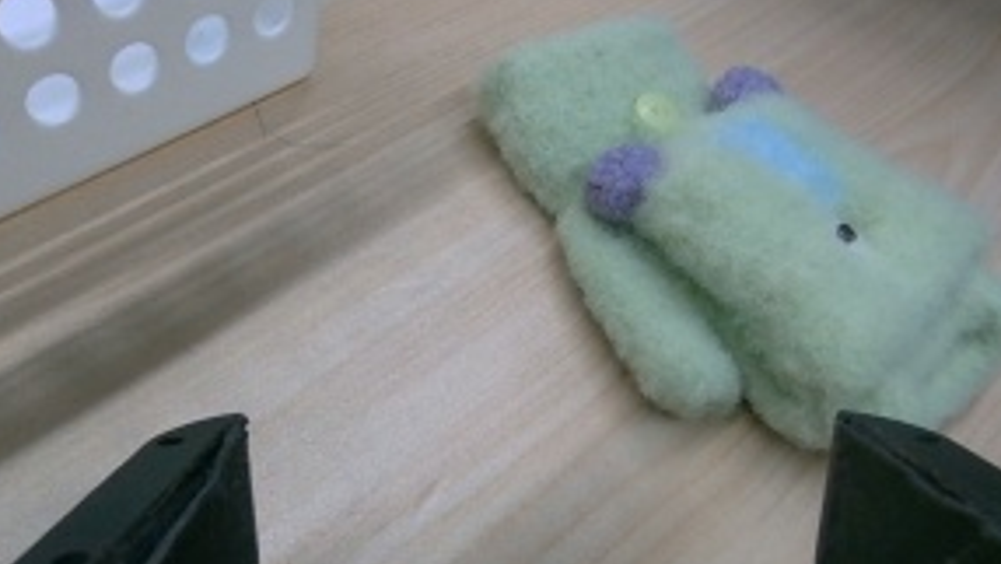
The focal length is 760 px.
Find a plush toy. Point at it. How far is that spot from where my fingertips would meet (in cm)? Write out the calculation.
Where the fingertips would meet: pixel (544, 450), depth ≈ 11.4 cm
Plush toy: pixel (792, 289), depth ≈ 13.1 cm
Ahead = object depth - fingertip depth = 13.1 - 11.4 = 1.7 cm
Right of the fingertips ≈ 4.4 cm
Down from the fingertips ≈ -2.7 cm
Total distance = sqrt(ahead^2 + right^2 + down^2) = sqrt(1.7^2 + 4.4^2 + (-2.7)^2) = 5.4 cm
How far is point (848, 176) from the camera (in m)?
0.152
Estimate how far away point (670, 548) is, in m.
0.132
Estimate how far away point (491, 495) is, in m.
0.130
